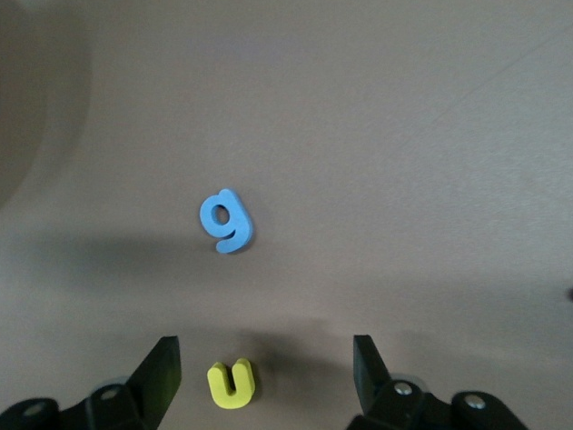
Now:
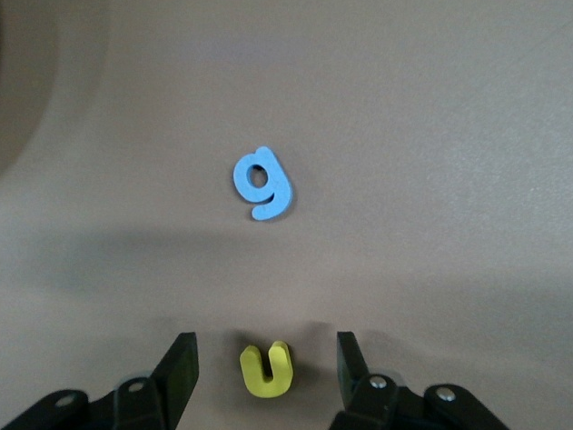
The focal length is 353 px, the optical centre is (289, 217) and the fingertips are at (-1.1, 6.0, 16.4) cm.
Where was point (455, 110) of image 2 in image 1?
[392, 156]
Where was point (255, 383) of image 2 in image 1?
[221, 395]
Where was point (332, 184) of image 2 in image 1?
[288, 220]
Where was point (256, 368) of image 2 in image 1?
[221, 383]
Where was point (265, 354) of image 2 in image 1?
[230, 370]
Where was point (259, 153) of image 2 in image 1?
[222, 194]
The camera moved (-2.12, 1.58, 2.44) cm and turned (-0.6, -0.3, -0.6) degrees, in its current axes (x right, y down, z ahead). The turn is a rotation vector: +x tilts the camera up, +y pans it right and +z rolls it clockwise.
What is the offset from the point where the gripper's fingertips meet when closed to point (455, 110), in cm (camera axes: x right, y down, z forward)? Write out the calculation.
Match in image 1: (392, 156)
Lens distortion: small
Without the rotation = (392, 156) rotated by (0.6, 0.3, 0.6) degrees = (395, 153)
Shift in x = 395 − 455 = -60 px
Pixels from centre = 395 − 289 = 106 px
Depth = (focal length × move right − pixels from centre × move ahead) ÷ shift = (353 × (-2.12) − 106 × 2.44) ÷ (-60) = (-748.36 − 258.64) ÷ (-60) = -1007 ÷ (-60) = 16.8 cm
Right of the camera = (x − centre x) × depth ÷ focal length = (455 − 289) × 16.8 ÷ 353 = 7.9 cm
Down from the camera = (y − centre y) × depth ÷ focal length = (110 − 217) × 16.8 ÷ 353 = -5.1 cm
Offset = (right, down, depth) − fingertips = (7.9, -5.1, 16.8) − (-1.1, 6.0, 16.4) = (9.0, -11.1, 0.4) cm
Would the fingertips close on that exact spot? no
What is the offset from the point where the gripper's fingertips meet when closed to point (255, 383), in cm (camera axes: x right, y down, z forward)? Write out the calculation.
Match in image 1: (221, 395)
Lens distortion: small
Without the rotation = (221, 395) rotated by (0.6, 0.3, 0.6) degrees = (221, 390)
Shift in x = 221 − 255 = -34 px
Pixels from centre = 221 − 289 = -68 px
Depth = (focal length × move right − pixels from centre × move ahead) ÷ shift = (353 × (-2.12) − (-68) × 2.44) ÷ (-34) = (-748.36 − (-165.92)) ÷ (-34) = -582.44 ÷ (-34) = 17.1 cm
Right of the camera = (x − centre x) × depth ÷ focal length = (255 − 289) × 17.1 ÷ 353 = -1.6 cm
Down from the camera = (y − centre y) × depth ÷ focal length = (383 − 217) × 17.1 ÷ 353 = 8.0 cm
Offset = (right, down, depth) − fingertips = (-1.6, 8.0, 17.1) − (-1.1, 6.0, 16.4) = (-0.5, 2.0, 0.7) cm
Would the fingertips close on that exact spot? no
